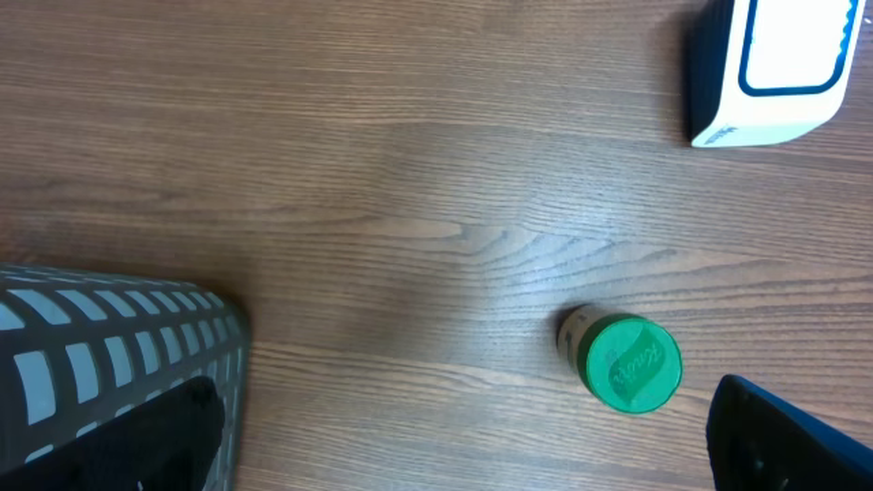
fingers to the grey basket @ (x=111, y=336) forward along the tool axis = 9.1 cm
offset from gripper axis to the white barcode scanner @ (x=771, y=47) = 23.5 cm to the right, then 6.3 cm up
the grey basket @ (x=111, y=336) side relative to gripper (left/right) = left
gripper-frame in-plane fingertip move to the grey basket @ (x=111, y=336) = 14.8 cm to the left, then 5.3 cm down
